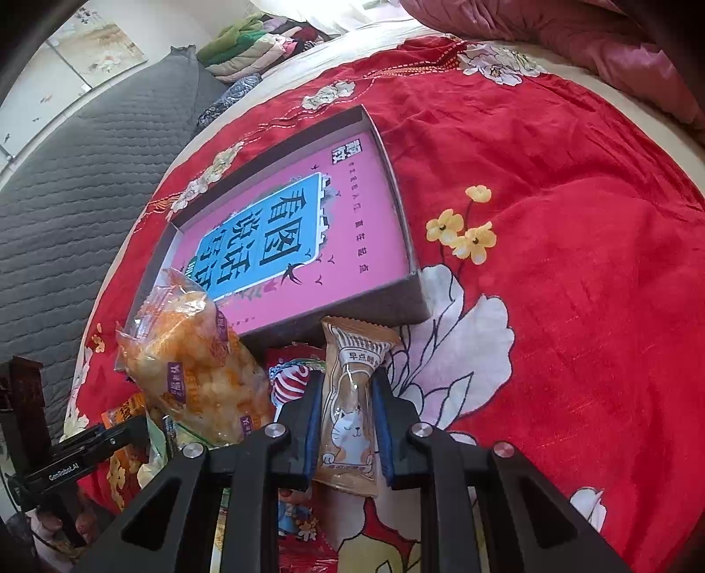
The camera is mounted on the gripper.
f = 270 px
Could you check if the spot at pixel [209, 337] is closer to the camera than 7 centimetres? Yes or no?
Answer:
no
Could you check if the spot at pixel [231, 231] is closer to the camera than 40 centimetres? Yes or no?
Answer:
yes
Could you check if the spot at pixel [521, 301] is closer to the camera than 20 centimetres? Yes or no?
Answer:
yes
